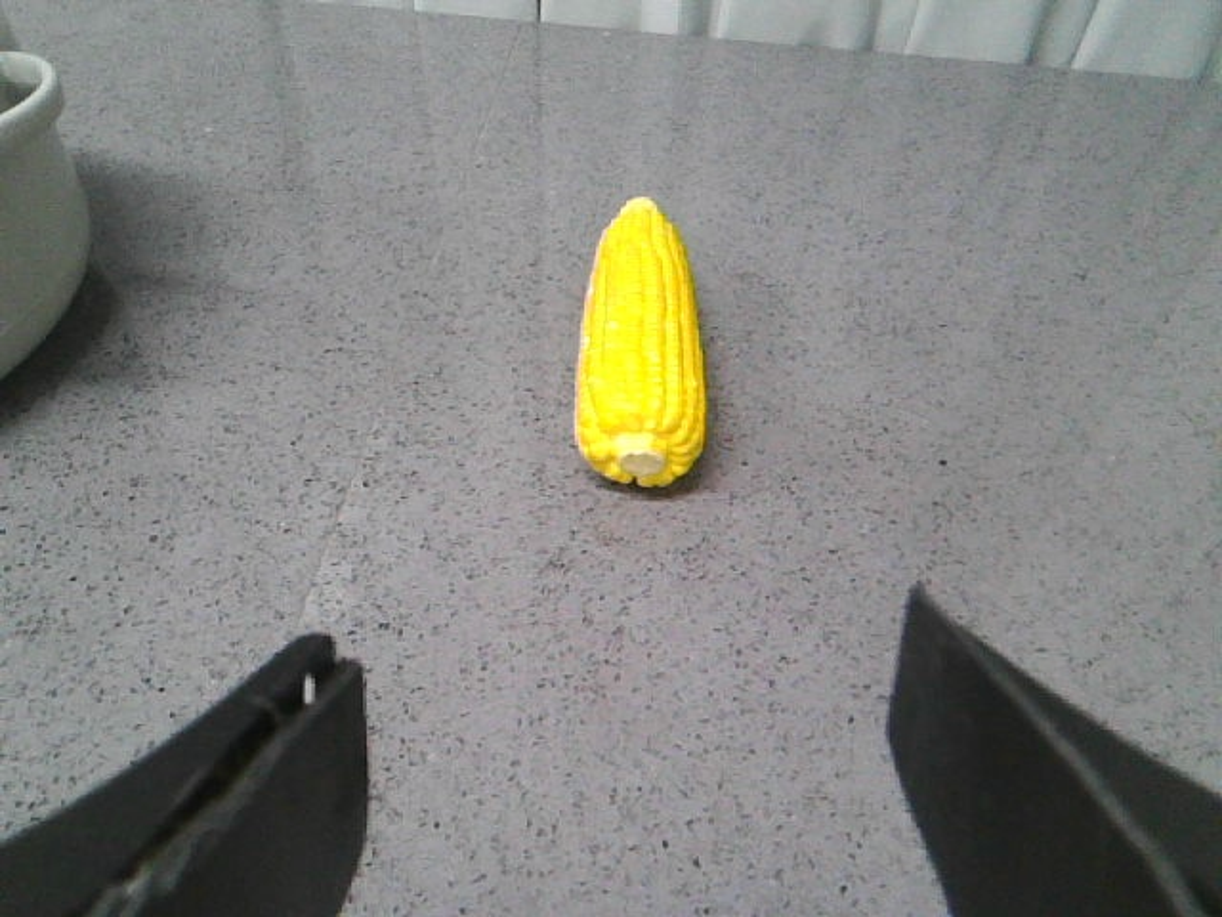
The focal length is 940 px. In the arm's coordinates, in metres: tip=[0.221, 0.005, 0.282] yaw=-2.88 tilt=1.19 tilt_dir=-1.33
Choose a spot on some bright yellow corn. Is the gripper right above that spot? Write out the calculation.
Bright yellow corn: at (642, 362)
Spot straight below the gripper: below the picture
Error right in the picture: about 0.013 m
Error up in the picture: about 0.219 m
Picture right, in the arm's axes = (cos(yaw), sin(yaw)) = (cos(-2.88), sin(-2.88)) = (-0.966, -0.259)
Picture up, in the arm's axes = (-sin(yaw), cos(yaw)) = (0.259, -0.966)
Move = error right * picture right + error up * picture up = 0.013 * (-0.966, -0.259) + 0.219 * (0.259, -0.966) = (0.044, -0.215) m
Goal = tip + move = (0.221, 0.005) + (0.044, -0.215) = (0.265, -0.210) m
Length of the move = sqrt(0.044^2 + (-0.215)^2) = 0.219 m
Lined up (within 0.02 m)? 0.219 >= 0.02, so no
